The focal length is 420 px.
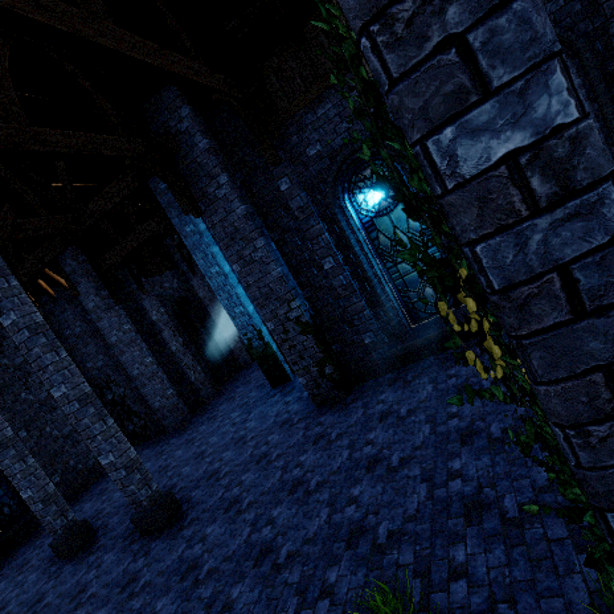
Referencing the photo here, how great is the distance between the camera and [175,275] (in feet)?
66.5

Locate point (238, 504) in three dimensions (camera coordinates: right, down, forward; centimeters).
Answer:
(-128, 369, 754)

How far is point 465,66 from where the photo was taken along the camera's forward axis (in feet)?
4.58

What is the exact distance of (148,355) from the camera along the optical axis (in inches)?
636

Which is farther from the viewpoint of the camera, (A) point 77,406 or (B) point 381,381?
(B) point 381,381

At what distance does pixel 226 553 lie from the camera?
6.21 metres

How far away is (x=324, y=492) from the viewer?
21.2 feet

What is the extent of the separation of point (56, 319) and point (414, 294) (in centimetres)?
1428

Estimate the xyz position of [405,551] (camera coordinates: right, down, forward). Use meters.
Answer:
(1.08, 2.71, 4.51)

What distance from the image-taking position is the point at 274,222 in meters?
9.77

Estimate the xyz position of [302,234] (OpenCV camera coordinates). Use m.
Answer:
(-0.13, -1.58, 9.67)

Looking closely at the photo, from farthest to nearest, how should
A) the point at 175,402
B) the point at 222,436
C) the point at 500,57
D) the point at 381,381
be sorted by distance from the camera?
the point at 175,402, the point at 222,436, the point at 381,381, the point at 500,57

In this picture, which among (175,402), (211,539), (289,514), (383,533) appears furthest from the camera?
(175,402)

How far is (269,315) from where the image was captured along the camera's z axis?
9888 millimetres

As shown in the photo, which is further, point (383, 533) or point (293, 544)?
point (293, 544)

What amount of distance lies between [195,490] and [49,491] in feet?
11.7

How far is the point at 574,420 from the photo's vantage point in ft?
5.22

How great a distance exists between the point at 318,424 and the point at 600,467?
26.1ft

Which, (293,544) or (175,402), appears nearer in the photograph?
(293,544)

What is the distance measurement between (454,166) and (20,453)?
37.2ft

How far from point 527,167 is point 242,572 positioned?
609 centimetres

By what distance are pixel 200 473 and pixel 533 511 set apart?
936 centimetres

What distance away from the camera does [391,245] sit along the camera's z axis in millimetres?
9567
